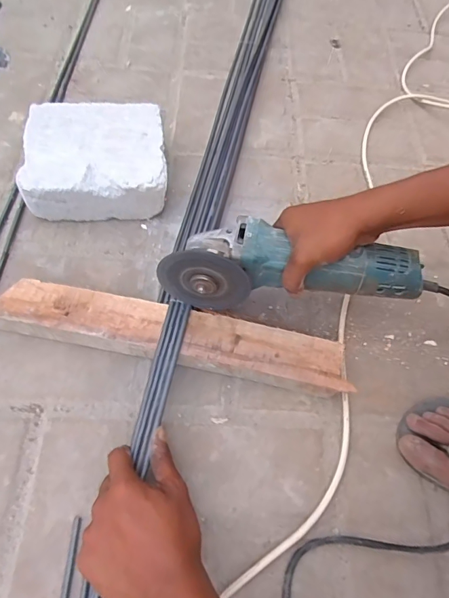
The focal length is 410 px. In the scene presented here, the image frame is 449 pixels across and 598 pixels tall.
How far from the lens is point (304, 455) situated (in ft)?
1.486

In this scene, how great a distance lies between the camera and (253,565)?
0.400 metres

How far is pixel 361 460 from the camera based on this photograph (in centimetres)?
45.4

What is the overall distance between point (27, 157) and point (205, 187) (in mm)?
246

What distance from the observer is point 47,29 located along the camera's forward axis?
82.1 cm

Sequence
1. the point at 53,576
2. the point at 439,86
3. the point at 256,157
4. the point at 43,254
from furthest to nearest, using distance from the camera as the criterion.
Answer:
the point at 439,86 > the point at 256,157 > the point at 43,254 > the point at 53,576

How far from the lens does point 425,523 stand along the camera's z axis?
0.426 m

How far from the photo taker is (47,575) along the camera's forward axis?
384mm

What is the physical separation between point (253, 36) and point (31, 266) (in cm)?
67.5

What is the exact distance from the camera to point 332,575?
402 mm

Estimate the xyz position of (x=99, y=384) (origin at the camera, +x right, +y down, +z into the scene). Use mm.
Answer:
(-145, 99, 476)

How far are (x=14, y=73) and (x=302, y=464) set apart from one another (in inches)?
31.61

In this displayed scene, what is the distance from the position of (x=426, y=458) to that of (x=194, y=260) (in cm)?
31.8

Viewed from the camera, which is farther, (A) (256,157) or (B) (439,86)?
(B) (439,86)

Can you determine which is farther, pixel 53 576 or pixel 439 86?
pixel 439 86

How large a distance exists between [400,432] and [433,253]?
0.278m

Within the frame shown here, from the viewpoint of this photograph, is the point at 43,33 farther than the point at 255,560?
Yes

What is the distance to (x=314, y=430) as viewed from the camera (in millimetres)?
468

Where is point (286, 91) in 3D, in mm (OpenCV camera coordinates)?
(118, -394, 778)

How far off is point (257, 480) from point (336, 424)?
0.112 m

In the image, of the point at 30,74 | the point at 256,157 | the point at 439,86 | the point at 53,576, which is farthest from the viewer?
the point at 439,86

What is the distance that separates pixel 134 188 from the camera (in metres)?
0.533

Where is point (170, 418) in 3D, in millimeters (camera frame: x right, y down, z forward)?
(-61, 135, 461)
